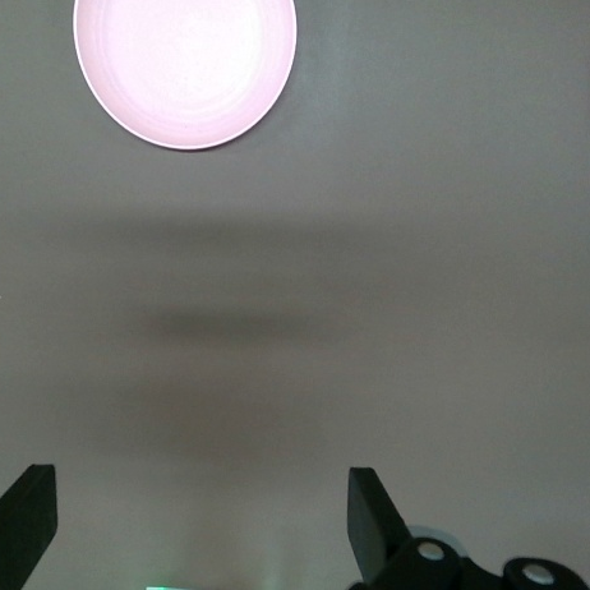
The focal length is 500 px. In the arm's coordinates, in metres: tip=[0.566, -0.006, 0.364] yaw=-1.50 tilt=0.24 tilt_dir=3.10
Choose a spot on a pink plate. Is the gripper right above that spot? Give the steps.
Pink plate: at (187, 56)
Where the gripper would land: (233, 234)
Error right in the picture: about -0.040 m
Error up in the picture: about 0.169 m
Picture right, in the arm's axes = (cos(yaw), sin(yaw)) = (cos(-1.50), sin(-1.50)) = (0.071, -0.997)
Picture up, in the arm's axes = (-sin(yaw), cos(yaw)) = (0.997, 0.071)
Move = error right * picture right + error up * picture up = -0.040 * (0.071, -0.997) + 0.169 * (0.997, 0.071) = (0.166, 0.052) m
Target = tip + move = (0.566, -0.006) + (0.166, 0.052) = (0.732, 0.046) m
Length of the move = sqrt(0.166^2 + 0.052^2) = 0.174 m
Lined up (within 0.02 m)? 0.174 >= 0.02, so no
